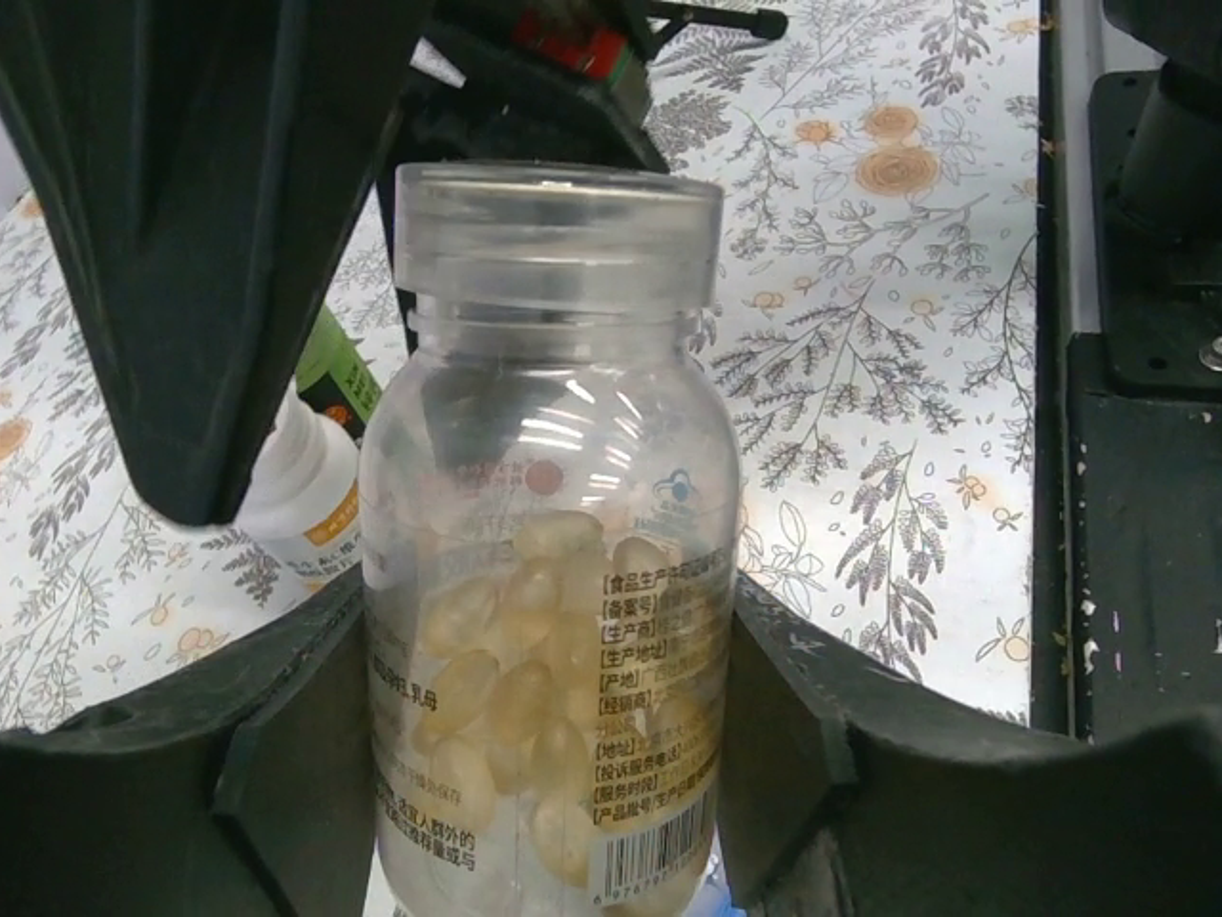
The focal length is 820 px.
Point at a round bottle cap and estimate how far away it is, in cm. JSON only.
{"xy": [541, 237], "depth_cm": 8.5}
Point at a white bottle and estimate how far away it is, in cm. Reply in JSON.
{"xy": [300, 507], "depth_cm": 27.5}
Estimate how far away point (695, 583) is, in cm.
9.6
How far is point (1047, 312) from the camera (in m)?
0.349
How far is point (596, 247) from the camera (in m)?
0.086
